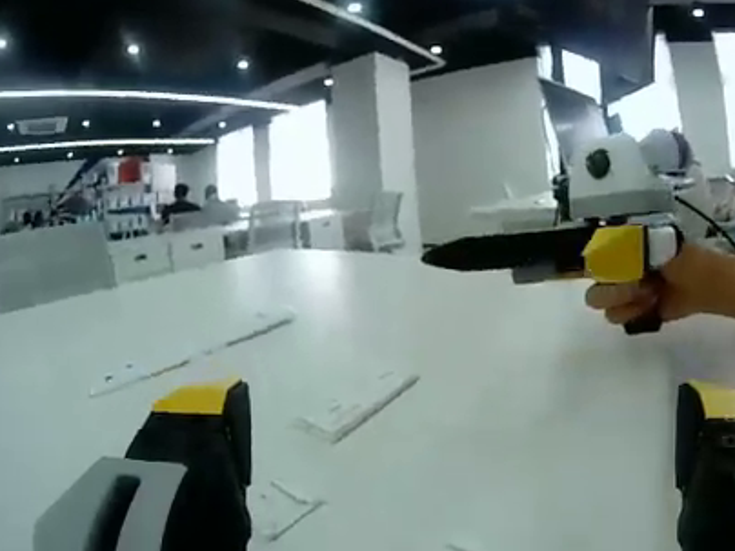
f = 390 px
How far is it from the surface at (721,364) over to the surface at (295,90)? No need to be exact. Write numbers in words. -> Five hundred sixty-five centimetres
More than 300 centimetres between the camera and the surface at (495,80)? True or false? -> True
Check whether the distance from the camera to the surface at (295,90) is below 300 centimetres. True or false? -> False
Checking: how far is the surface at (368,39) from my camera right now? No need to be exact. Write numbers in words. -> Three hundred seventy-seven centimetres
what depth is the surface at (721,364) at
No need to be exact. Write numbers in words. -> Twenty centimetres
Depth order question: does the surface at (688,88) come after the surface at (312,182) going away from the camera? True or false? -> False
